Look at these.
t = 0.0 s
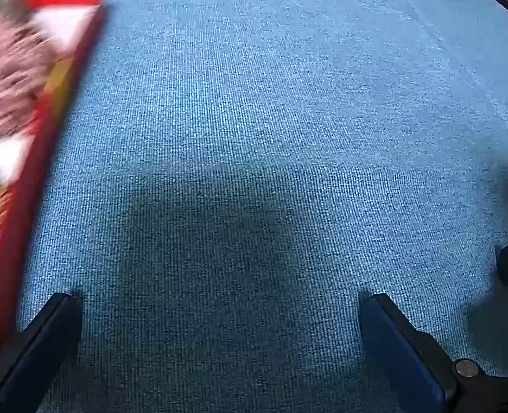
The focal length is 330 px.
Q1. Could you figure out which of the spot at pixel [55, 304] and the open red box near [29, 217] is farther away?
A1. the open red box near [29, 217]

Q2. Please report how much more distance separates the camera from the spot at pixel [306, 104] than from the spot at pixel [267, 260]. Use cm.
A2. 4.8 centimeters

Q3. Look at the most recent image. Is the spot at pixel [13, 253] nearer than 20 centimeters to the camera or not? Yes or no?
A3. yes

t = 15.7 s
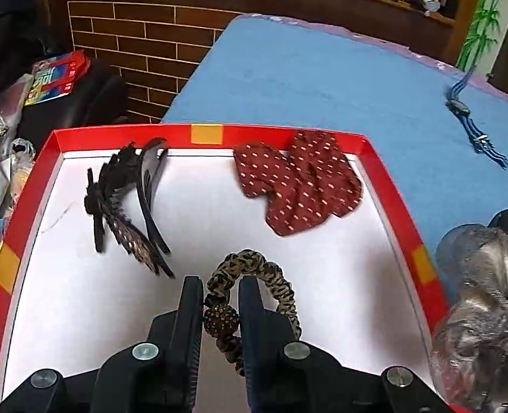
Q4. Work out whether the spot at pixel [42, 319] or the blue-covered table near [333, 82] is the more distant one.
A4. the blue-covered table near [333, 82]

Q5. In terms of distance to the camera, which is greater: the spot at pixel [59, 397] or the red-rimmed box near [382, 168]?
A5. the red-rimmed box near [382, 168]

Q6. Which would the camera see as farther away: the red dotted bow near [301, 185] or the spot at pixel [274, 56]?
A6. the spot at pixel [274, 56]

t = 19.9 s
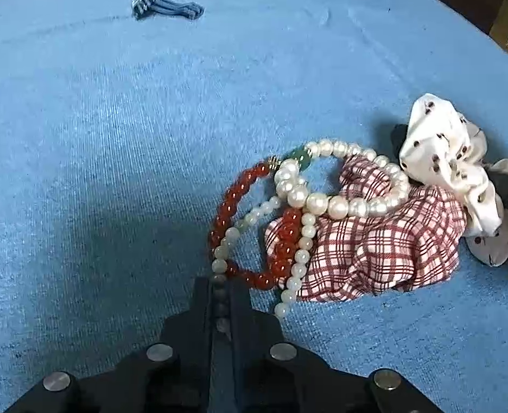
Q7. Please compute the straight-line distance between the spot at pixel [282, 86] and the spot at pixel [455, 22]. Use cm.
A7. 40.8 centimeters

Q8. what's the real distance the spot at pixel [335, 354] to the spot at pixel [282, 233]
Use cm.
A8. 5.4 centimeters

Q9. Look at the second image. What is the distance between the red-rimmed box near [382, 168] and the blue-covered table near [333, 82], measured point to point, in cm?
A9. 21.6 centimeters

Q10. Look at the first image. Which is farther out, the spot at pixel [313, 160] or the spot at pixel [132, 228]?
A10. the spot at pixel [313, 160]

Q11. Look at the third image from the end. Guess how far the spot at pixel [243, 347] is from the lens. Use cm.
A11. 10.7 centimeters

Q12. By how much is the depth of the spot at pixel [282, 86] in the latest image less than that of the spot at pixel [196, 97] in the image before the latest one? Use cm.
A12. 13.6 centimeters

